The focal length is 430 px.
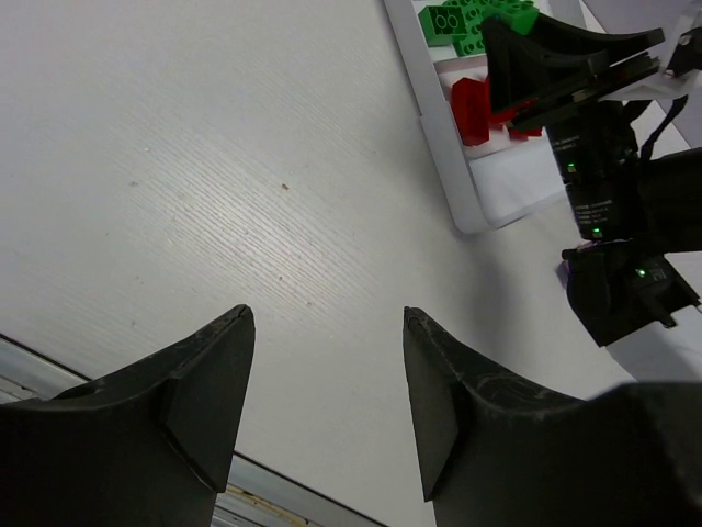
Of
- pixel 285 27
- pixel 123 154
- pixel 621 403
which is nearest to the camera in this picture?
pixel 621 403

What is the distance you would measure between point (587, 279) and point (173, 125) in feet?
1.166

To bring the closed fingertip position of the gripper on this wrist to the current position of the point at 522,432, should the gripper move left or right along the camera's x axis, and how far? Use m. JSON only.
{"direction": "right", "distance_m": 0.027}

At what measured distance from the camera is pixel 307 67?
15.55 inches

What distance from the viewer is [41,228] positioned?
0.298 meters

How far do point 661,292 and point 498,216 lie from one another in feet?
0.615

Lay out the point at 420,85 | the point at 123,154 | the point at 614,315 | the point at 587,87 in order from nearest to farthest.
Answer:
the point at 587,87 < the point at 123,154 < the point at 614,315 < the point at 420,85

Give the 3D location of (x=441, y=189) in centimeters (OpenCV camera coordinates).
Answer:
(10.4, -8.3, 45.5)

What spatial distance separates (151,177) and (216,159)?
0.053m

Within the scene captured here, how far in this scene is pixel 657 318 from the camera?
32.3 cm

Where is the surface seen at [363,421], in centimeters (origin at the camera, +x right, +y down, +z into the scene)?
(1.9, 14.2, 39.9)

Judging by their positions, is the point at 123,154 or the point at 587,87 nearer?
the point at 587,87

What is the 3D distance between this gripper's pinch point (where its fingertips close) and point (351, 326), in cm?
25.2

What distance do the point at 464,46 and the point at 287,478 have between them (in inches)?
18.37

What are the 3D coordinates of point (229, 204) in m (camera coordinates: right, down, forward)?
(-0.093, -0.052, 0.356)

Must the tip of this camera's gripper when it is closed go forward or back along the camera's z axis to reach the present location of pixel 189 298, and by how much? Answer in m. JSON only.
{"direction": "forward", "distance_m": 0.189}

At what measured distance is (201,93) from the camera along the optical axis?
0.352 meters

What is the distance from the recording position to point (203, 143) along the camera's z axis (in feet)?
1.149

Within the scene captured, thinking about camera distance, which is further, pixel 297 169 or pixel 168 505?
pixel 297 169

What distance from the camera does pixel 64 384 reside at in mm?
302

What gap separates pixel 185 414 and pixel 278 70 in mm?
361

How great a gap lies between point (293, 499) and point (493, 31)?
1.413 feet

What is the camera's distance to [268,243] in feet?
1.210

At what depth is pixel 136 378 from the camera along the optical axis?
0.083 meters

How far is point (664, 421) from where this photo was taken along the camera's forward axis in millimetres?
33

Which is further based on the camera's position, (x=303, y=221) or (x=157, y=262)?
(x=303, y=221)

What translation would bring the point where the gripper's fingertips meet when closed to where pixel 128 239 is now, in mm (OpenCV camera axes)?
(-156, -38, 173)
